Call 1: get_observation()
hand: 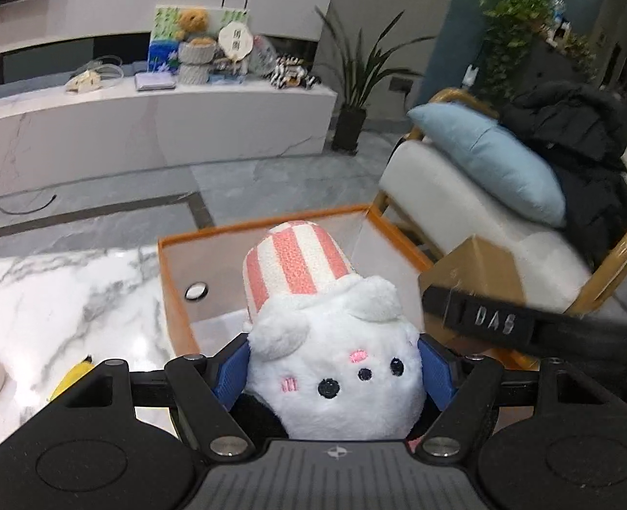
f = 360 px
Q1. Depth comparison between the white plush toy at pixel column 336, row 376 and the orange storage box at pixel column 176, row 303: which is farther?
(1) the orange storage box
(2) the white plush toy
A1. (1) the orange storage box

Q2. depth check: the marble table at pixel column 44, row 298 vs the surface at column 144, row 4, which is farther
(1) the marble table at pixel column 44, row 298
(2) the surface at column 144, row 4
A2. (2) the surface at column 144, row 4

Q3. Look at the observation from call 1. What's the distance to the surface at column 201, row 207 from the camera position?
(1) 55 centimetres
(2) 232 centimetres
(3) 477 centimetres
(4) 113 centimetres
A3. (4) 113 centimetres

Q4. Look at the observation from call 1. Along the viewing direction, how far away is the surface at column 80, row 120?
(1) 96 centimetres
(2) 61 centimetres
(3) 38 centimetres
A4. (1) 96 centimetres

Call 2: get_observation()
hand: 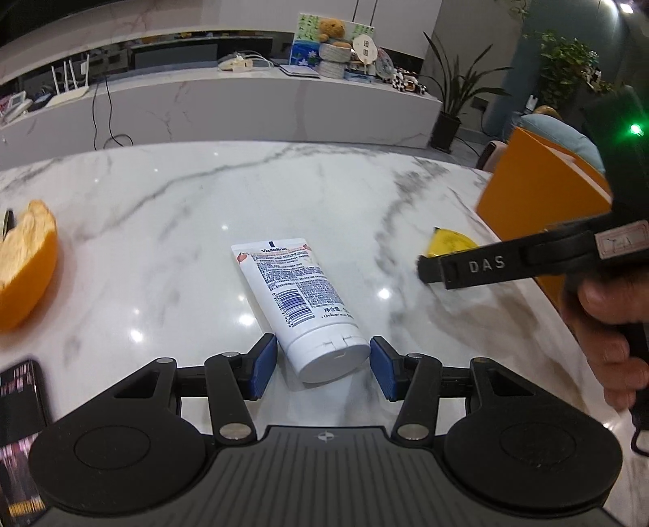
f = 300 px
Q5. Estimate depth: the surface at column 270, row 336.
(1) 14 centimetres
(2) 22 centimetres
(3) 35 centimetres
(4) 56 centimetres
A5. (1) 14 centimetres

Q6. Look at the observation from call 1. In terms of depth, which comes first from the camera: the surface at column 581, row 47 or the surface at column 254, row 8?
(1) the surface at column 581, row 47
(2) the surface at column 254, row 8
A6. (2) the surface at column 254, row 8

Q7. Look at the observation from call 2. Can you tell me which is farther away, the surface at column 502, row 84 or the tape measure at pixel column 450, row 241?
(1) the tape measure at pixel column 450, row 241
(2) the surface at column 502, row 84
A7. (2) the surface at column 502, row 84

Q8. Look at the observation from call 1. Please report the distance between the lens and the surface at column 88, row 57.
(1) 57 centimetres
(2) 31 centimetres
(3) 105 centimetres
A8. (3) 105 centimetres

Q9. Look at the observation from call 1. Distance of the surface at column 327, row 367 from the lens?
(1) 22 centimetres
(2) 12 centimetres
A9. (2) 12 centimetres

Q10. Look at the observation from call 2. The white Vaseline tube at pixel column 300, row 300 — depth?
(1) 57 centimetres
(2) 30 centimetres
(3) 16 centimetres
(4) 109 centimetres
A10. (3) 16 centimetres

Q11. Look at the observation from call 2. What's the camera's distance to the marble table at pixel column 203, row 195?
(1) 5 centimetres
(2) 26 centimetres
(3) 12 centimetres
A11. (2) 26 centimetres

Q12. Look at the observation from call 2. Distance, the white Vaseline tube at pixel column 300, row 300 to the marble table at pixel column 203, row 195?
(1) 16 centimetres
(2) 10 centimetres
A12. (1) 16 centimetres

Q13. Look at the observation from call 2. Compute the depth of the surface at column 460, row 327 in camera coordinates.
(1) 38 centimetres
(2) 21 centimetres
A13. (2) 21 centimetres

